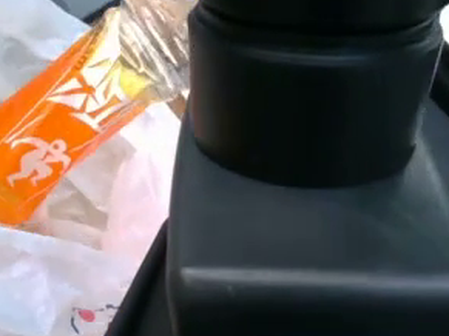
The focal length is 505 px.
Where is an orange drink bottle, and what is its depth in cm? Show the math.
Pixel: (43, 126)
Edge pixels: (49, 65), (107, 138)
Apparent size = √((107 − 49)² + (138 − 65)²) = 93 px
True size ≈ 5.3 cm
Depth = focal length × true size / apparent size = 505 × 5.3 / 93 = 28.8 cm
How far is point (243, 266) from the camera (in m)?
0.060
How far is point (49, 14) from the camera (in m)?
0.377
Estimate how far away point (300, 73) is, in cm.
6.0
